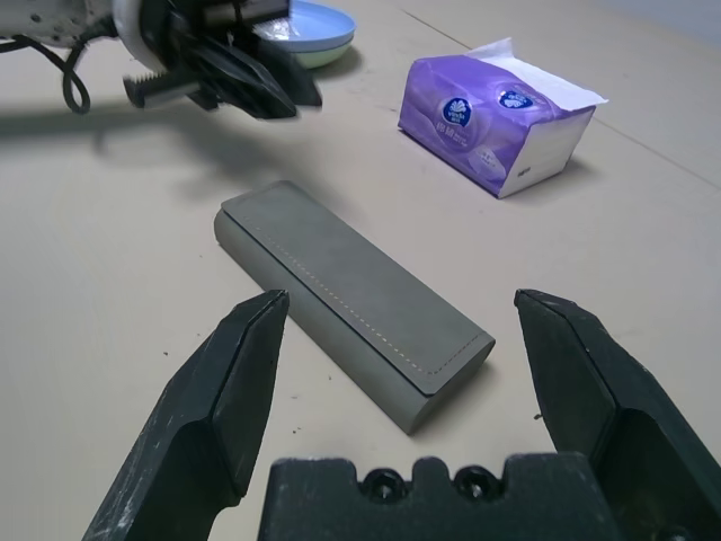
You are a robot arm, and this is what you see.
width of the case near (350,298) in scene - 56 millimeters
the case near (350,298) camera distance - 203 millimeters
